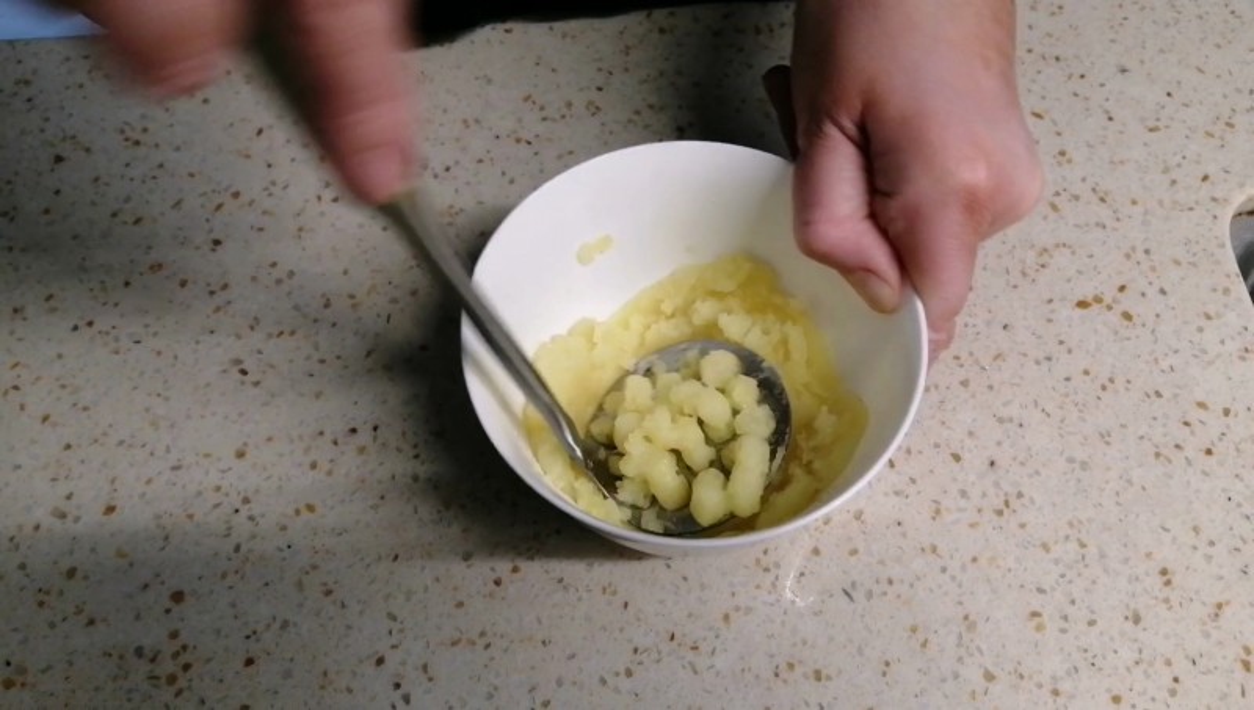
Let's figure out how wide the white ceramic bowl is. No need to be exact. 14 centimetres
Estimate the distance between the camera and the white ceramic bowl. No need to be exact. 48 centimetres
